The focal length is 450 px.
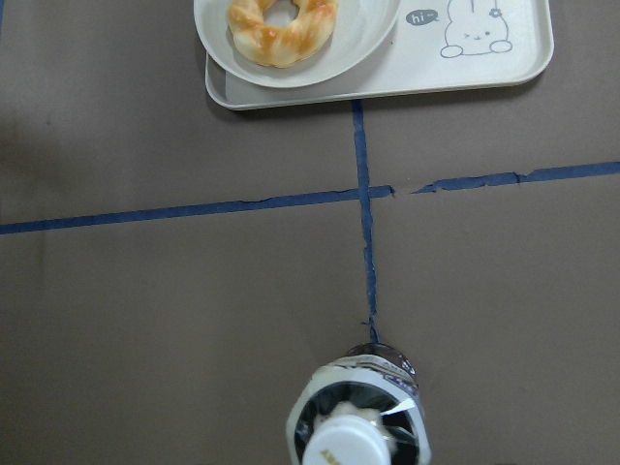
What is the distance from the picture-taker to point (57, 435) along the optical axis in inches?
15.80

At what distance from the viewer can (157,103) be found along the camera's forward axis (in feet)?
1.471

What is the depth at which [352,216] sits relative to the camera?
1.275 ft

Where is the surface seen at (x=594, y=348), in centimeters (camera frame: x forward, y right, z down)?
(33.5, 21.2, 8.8)

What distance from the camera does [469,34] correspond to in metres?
0.398

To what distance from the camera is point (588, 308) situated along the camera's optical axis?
1.118 feet

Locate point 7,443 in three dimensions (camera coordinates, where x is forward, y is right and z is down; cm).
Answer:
(40.9, -27.9, 19.5)

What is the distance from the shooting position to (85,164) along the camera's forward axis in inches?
17.73

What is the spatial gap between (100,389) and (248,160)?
247 millimetres

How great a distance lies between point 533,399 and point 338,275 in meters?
0.175

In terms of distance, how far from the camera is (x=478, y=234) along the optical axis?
0.366 metres

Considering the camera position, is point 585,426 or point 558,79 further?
point 558,79

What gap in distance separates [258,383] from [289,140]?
216mm

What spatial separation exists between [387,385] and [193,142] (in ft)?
1.041

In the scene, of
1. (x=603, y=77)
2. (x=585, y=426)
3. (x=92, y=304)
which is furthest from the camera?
(x=92, y=304)

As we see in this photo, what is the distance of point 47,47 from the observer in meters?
0.490

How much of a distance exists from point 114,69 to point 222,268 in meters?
0.247

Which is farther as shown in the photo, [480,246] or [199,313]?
[199,313]

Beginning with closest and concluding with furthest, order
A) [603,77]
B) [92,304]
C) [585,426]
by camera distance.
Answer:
[585,426] < [603,77] < [92,304]

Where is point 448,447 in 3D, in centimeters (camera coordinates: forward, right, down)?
(34.1, 10.4, 16.5)

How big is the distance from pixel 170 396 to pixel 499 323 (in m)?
0.282

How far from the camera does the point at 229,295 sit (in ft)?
1.300

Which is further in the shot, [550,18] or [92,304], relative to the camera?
[92,304]
